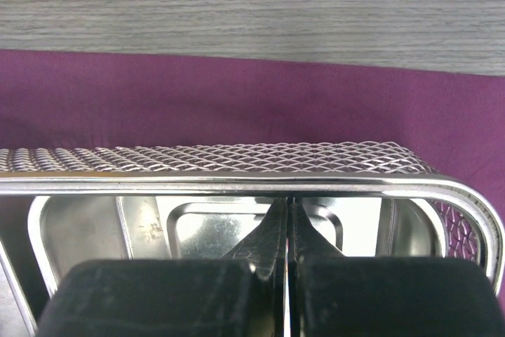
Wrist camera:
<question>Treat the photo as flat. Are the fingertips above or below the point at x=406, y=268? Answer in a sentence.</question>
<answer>The fingertips appear above the point at x=406, y=268 in the photo.</answer>
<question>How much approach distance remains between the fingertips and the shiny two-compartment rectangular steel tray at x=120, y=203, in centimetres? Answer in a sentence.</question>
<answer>The along-axis distance from the fingertips to the shiny two-compartment rectangular steel tray at x=120, y=203 works out to 0.8 centimetres.</answer>
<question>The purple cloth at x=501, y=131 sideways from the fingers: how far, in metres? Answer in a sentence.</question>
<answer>Seen from the wrist camera, the purple cloth at x=501, y=131 is offset from the fingertips by 0.102 metres to the right.</answer>
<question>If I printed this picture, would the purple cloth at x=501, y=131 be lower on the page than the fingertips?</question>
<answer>No.</answer>
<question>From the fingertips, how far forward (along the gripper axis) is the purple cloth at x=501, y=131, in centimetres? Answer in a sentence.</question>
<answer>The fingertips would come level with the purple cloth at x=501, y=131 after a forward move of 2.4 centimetres.</answer>
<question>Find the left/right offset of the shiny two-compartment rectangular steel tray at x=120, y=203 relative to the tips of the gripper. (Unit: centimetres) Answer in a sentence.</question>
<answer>Relative to the jaws, the side-to-side position of the shiny two-compartment rectangular steel tray at x=120, y=203 is 8.8 centimetres to the left.</answer>
